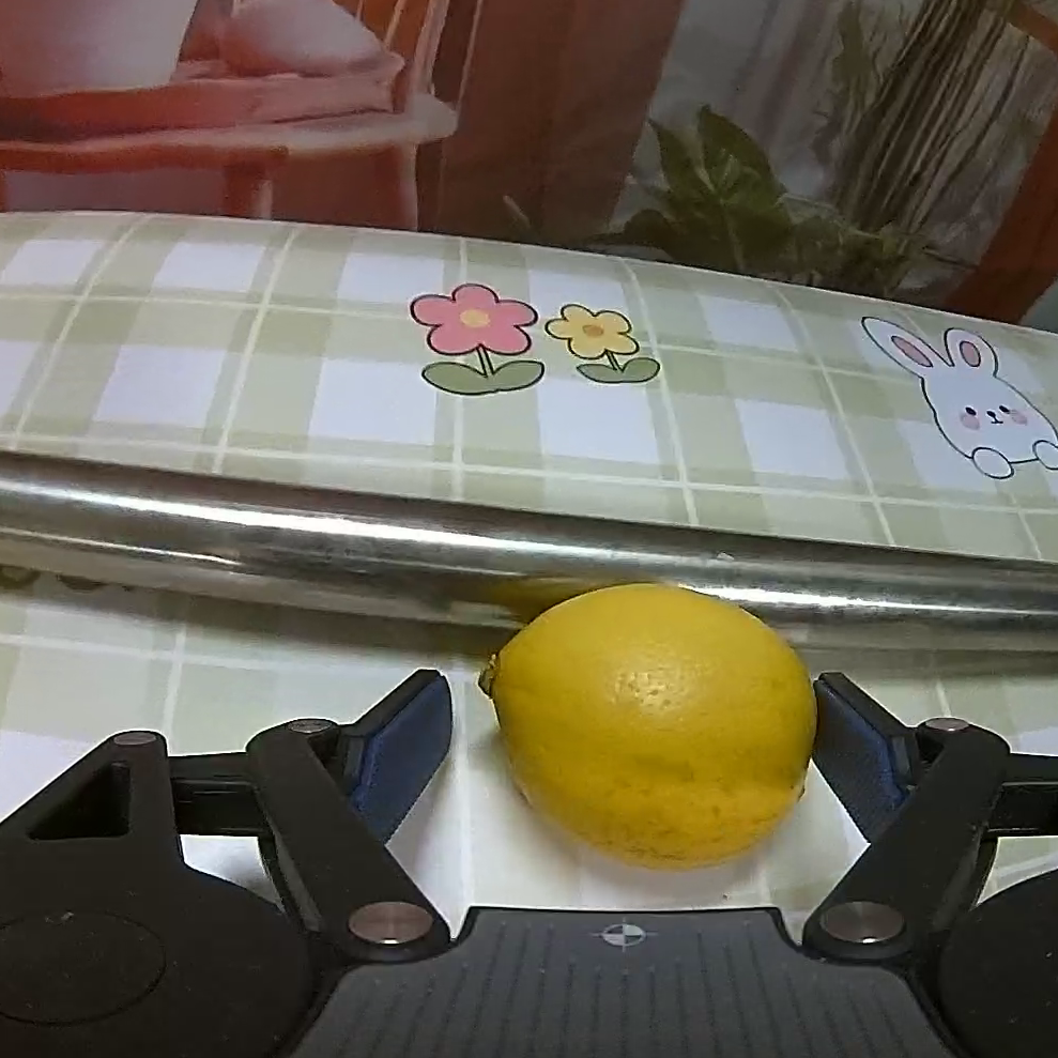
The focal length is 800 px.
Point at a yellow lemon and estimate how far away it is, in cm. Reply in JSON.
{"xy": [654, 723], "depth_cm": 12.8}
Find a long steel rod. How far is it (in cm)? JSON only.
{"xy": [320, 531], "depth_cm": 15.7}
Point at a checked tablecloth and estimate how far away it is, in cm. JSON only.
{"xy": [213, 333], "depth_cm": 21.7}
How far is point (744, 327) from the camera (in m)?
0.286
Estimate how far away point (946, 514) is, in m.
0.252
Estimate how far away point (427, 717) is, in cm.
12.9
